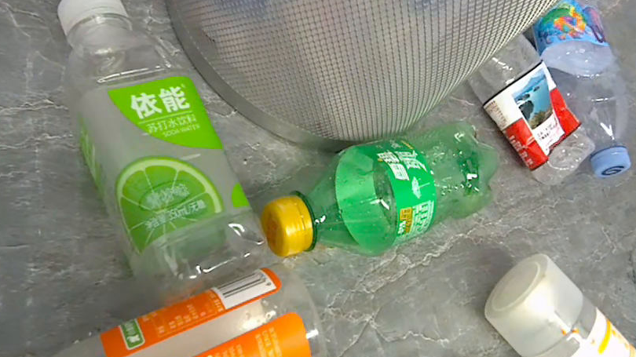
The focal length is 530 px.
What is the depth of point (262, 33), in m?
0.281
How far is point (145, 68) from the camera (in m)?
0.261
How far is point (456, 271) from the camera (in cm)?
37.6
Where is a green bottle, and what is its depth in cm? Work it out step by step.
Location: (395, 184)
Opposite edges: (359, 145), (401, 241)
Span in the image = sqrt((401 - 359)^2 + (241 - 145)^2) = 105 px
Actual span: about 5.8 cm
Distance = focal length * actual span / span in the image = 530 * 5.8 / 105 = 29.3 cm
